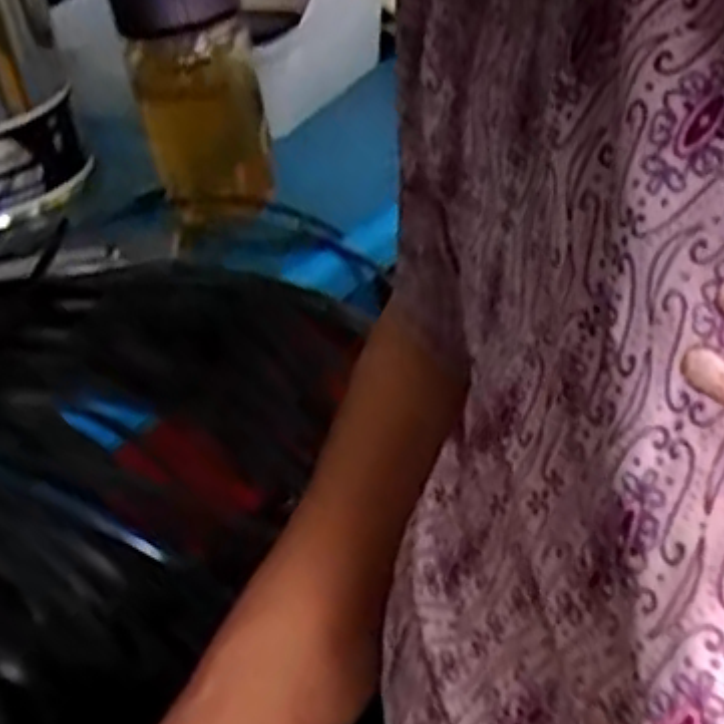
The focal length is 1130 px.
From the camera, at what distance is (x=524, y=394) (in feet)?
0.825

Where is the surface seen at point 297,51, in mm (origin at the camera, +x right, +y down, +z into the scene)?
(-48, -231, 861)

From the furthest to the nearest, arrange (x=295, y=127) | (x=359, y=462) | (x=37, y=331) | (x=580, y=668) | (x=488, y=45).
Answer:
(x=295, y=127) > (x=37, y=331) > (x=359, y=462) > (x=488, y=45) > (x=580, y=668)

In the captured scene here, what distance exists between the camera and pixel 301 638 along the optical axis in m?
0.360

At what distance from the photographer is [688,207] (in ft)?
0.610

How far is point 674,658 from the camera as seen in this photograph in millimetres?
169

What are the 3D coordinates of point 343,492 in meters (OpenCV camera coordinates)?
(-0.006, 0.045, 0.390)

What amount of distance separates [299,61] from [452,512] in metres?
0.634

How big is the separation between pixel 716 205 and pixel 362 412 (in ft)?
0.795

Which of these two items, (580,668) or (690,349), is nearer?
(690,349)

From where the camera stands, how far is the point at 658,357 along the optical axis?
184 millimetres

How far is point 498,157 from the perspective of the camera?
0.262 metres

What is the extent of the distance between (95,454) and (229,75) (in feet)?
0.846

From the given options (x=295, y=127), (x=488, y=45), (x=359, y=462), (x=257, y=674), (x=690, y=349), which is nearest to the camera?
(x=690, y=349)

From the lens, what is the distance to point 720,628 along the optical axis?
166 mm

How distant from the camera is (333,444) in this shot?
1.358ft

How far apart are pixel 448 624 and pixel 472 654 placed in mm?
13

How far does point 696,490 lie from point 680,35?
0.078 meters

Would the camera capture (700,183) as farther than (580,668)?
No

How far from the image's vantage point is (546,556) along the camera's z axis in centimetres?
22.9

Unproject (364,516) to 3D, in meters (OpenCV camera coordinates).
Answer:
(0.001, 0.052, 0.380)

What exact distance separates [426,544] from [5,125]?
0.587m

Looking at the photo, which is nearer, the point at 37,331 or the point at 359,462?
the point at 359,462
